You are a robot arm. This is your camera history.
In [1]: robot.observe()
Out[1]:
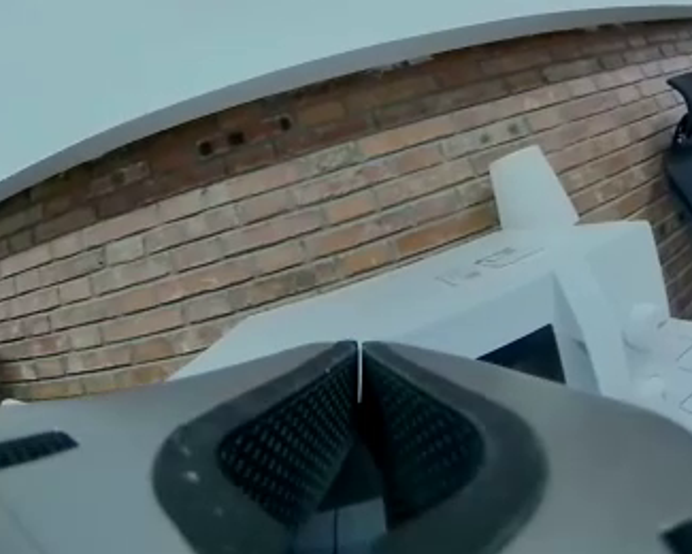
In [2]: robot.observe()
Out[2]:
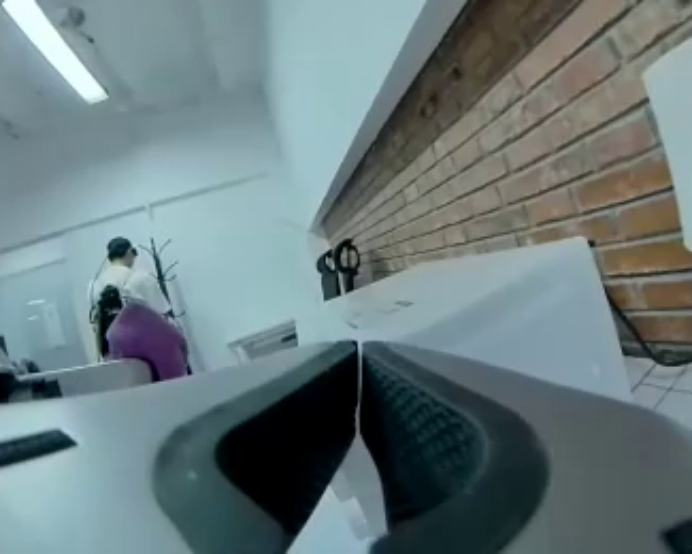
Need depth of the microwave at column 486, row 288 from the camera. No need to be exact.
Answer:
It's about 271 millimeters away.
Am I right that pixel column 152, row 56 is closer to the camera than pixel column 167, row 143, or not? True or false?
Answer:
true
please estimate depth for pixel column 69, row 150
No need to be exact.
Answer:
Its depth is about 2713 millimeters.
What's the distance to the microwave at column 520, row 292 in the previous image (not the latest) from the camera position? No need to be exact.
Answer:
Around 217 millimeters.
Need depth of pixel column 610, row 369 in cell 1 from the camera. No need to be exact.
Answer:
Pixel column 610, row 369 in cell 1 sits about 203 millimeters away.
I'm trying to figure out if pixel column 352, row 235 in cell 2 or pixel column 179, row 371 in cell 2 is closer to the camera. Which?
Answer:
That's pixel column 179, row 371 in cell 2.
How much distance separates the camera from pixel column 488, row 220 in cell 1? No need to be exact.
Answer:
I'd say 696 millimeters.
